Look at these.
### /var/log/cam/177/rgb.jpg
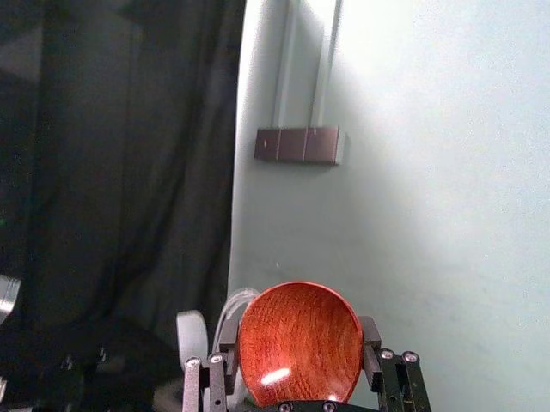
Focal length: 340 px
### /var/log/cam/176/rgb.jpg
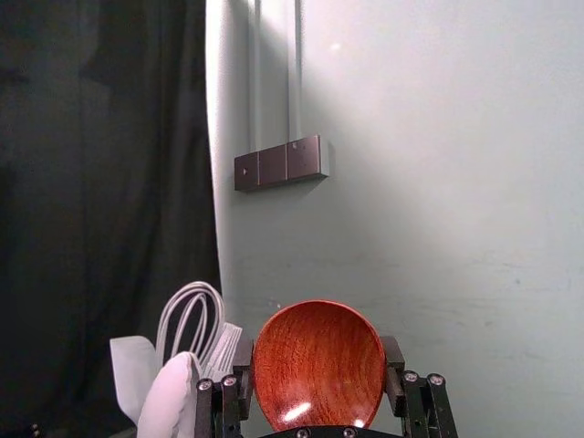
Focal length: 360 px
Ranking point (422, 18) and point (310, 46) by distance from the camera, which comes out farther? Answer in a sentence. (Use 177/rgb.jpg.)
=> Point (310, 46) is the more distant one.
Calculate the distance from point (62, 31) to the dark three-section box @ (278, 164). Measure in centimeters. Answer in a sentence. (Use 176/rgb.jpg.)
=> I'd say 55.8 centimetres.
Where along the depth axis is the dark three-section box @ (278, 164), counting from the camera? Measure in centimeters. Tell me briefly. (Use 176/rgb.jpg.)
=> Looks like 84.2 centimetres.
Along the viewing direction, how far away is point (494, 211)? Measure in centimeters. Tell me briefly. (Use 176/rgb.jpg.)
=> 60.5 centimetres or so.
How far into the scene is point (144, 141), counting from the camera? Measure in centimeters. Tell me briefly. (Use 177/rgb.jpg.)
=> Around 86.9 centimetres.
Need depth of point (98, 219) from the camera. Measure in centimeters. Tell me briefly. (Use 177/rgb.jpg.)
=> Depth: 82.1 centimetres.
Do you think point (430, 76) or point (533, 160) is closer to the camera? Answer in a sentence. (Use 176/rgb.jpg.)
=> It's point (533, 160).
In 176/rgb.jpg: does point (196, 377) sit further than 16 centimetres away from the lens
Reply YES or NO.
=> YES.
